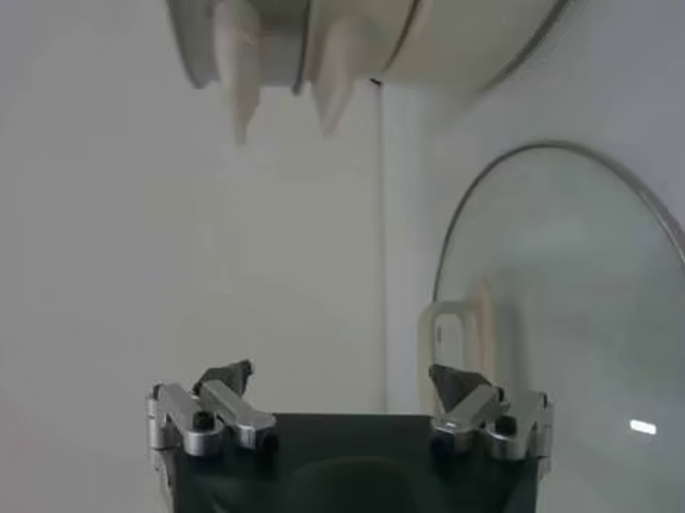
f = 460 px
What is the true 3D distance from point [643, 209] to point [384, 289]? 0.410 metres
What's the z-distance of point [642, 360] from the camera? 0.220 metres
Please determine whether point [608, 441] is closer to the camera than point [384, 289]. yes
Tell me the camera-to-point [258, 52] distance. 0.252 metres
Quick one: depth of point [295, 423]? 0.171 metres
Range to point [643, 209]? 0.217 metres
